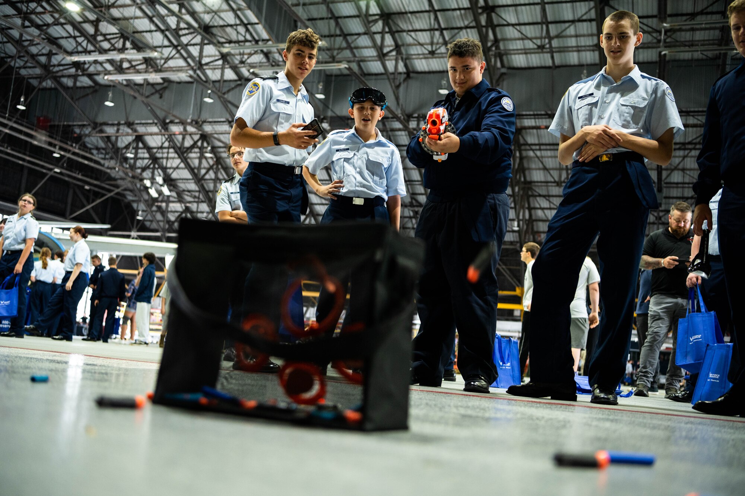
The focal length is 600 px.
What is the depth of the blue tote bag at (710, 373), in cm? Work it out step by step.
Edges: (725, 343), (709, 400)
Physical span ≈ 35.2 cm
Span in the image = √((725 − 709)² + (400 − 343)²) = 59 px
Depth = focal length × physical span ÷ span in the image = 600 × 35.2 ÷ 59 = 358.0 cm
